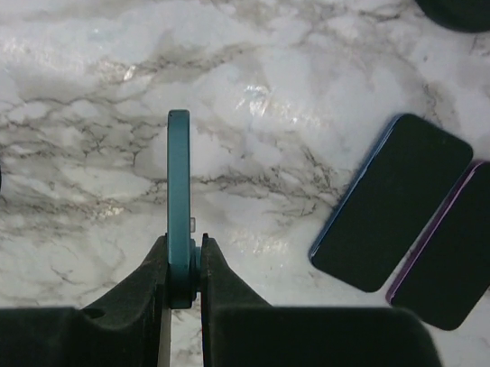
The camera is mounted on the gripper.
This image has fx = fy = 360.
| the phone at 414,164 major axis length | 15 centimeters |
